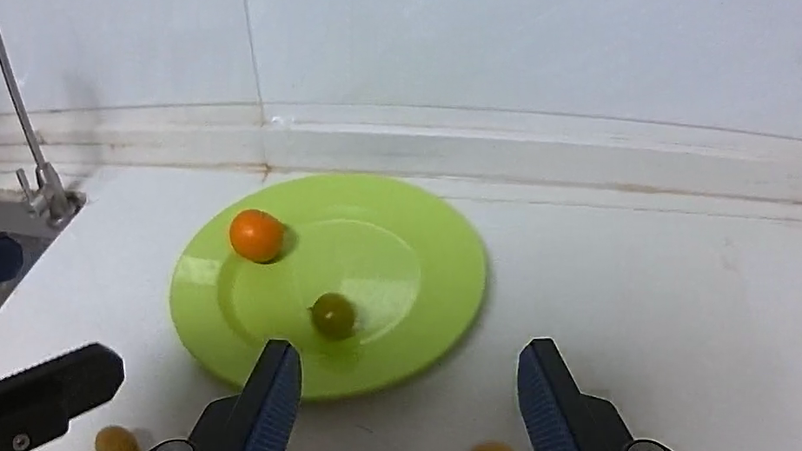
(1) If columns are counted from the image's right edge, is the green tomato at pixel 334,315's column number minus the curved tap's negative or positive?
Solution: Negative.
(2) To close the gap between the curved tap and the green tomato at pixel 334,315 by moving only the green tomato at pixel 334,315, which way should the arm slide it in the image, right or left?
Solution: Left.
